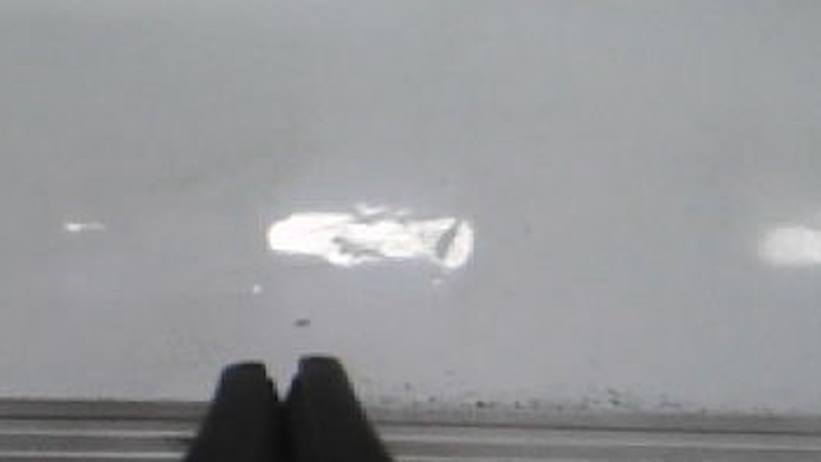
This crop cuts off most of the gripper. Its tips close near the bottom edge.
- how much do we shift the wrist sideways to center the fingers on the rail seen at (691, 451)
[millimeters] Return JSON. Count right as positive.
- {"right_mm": 60}
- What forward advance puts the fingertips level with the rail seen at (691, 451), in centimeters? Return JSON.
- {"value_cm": 4.3}
